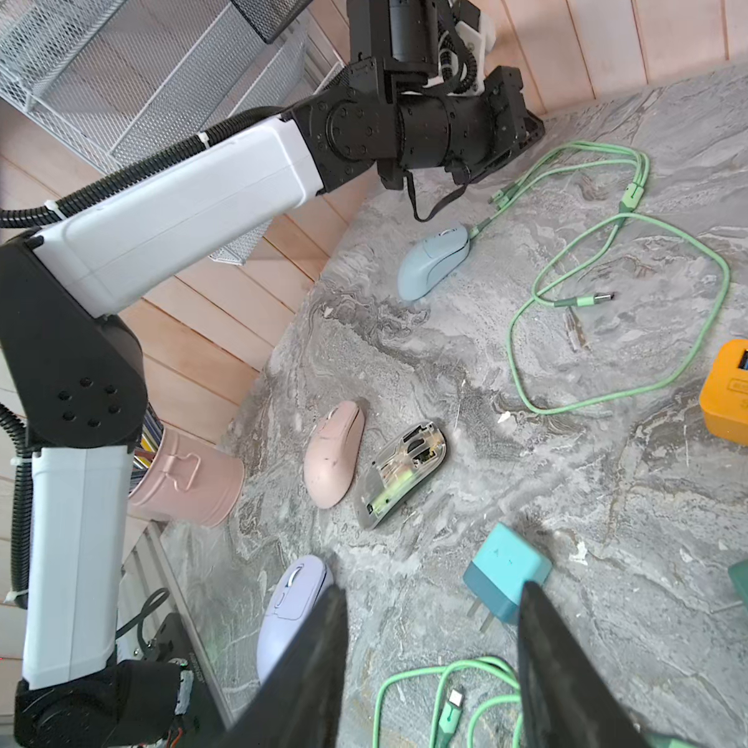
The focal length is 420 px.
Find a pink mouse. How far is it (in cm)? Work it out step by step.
Position in the image: (331, 453)
Edge pixels: (307, 448), (356, 458)
Span in the image = sqrt((356 - 307)^2 + (458 - 448)^2) = 50 px
True span ≈ 5.5 cm
Distance = focal length * true span / span in the image = 420 * 5.5 / 50 = 46.2 cm
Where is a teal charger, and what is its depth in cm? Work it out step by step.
Position in the image: (506, 565)
Edge pixels: (485, 604), (527, 542)
Span in the image = sqrt((527 - 485)^2 + (604 - 542)^2) = 75 px
True span ≈ 4.7 cm
Distance = focal length * true span / span in the image = 420 * 4.7 / 75 = 26.3 cm
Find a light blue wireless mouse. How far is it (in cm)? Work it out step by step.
Position in the image: (436, 255)
Edge pixels: (398, 289), (466, 228)
Span in the image = sqrt((466 - 398)^2 + (289 - 228)^2) = 91 px
True span ≈ 10.6 cm
Distance = focal length * true span / span in the image = 420 * 10.6 / 91 = 48.9 cm
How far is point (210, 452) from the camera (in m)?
0.551
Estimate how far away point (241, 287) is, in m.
0.694
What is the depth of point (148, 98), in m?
0.537
